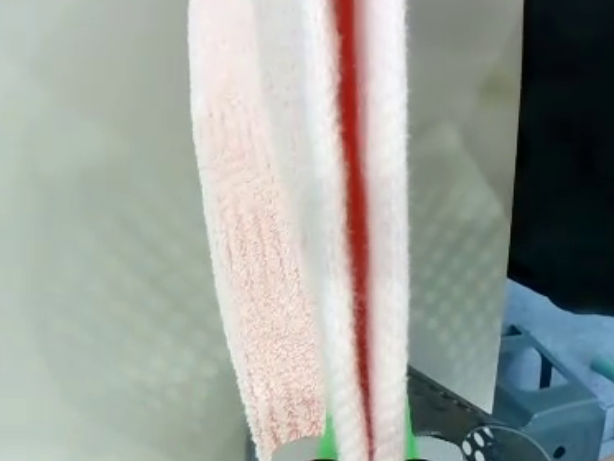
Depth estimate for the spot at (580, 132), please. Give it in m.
0.484 m
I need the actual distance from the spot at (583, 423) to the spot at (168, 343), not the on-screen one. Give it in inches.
44.8 in
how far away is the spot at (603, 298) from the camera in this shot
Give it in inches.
20.5 in
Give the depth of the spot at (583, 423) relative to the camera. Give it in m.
1.258 m
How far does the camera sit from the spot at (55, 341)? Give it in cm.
48.5 cm
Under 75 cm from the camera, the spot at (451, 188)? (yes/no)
yes
